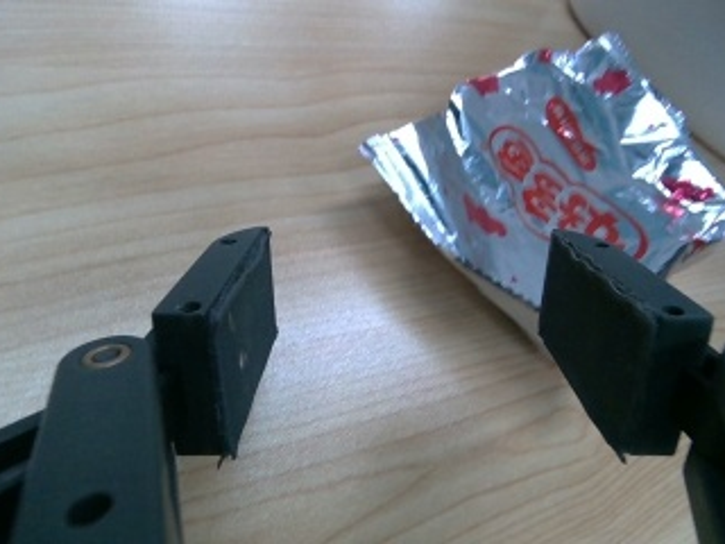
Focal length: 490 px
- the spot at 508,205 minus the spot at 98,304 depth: 0.9 inches
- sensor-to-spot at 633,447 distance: 3.0 inches
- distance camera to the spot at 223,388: 2.9 inches
